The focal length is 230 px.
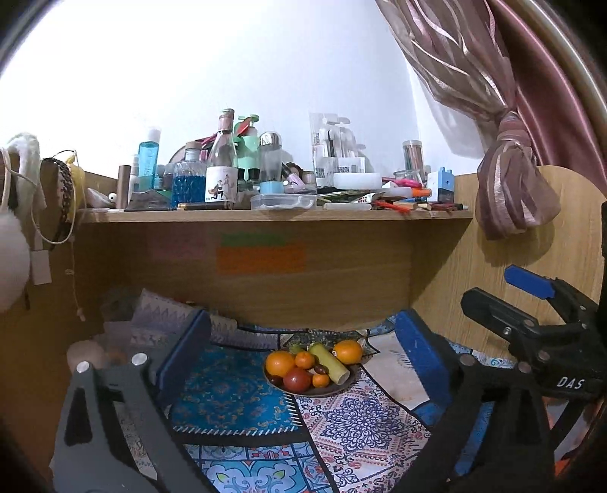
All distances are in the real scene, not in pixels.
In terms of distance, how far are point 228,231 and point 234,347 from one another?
0.257 meters

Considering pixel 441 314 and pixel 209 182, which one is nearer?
pixel 209 182

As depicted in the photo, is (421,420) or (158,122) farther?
(158,122)

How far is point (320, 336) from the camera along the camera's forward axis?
56.7 cm

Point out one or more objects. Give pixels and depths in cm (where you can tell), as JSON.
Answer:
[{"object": "large glossy orange", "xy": [280, 363], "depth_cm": 40.6}, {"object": "satin-striped mauve curtain", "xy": [508, 182]}, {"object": "laminated wood shelf", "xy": [273, 216], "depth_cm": 31.3}, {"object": "blue mat", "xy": [228, 398], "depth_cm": 34.8}, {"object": "shallow round dark bowl", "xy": [343, 386], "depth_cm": 37.7}, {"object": "white cloth", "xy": [357, 425], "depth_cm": 28.4}]

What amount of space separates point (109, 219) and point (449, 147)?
0.750m

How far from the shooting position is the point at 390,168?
1.966ft

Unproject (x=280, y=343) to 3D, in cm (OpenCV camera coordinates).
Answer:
(-5.6, 24.4, 53.8)

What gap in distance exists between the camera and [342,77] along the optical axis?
1.760ft

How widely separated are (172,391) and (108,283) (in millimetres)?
489

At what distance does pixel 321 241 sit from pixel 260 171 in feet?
0.772

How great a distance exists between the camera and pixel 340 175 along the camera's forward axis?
386mm

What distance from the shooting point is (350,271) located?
58.8cm

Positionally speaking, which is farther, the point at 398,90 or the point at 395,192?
the point at 398,90

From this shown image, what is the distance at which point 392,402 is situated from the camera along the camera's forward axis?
1.095 feet

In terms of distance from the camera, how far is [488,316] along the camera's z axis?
94mm

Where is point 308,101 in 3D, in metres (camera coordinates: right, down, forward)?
(0.013, -0.374, 0.527)

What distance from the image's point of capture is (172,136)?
1.522 feet
